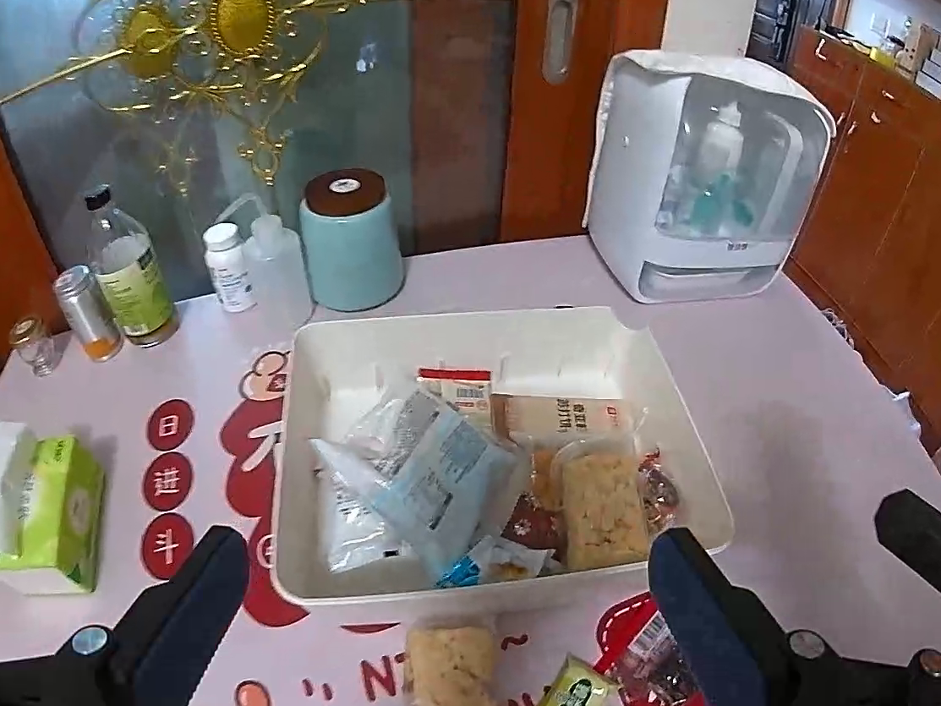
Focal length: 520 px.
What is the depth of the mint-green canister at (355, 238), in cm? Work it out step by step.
Real size ≈ 9.9 cm
Opposite edges: (305, 249), (396, 230)
Apparent size = √((396 − 305)² + (249 − 230)²) = 93 px
Depth = focal length × real size ÷ apparent size = 520 × 9.9 ÷ 93 = 55.4 cm
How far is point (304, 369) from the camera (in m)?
0.443
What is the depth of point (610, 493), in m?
0.352
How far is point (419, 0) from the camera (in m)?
0.450
